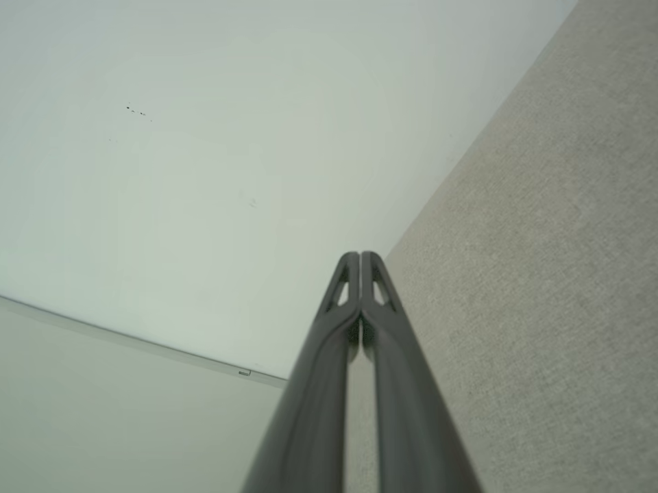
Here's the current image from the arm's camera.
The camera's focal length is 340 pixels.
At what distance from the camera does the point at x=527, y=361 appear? Roughly 199 millimeters
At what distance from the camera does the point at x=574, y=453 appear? Roughly 156 millimeters
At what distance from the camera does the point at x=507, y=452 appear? Roughly 191 millimeters
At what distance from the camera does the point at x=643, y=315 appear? Roughly 147 millimeters
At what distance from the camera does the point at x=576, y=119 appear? Roughly 236 millimeters
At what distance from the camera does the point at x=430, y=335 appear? Roughly 310 millimeters
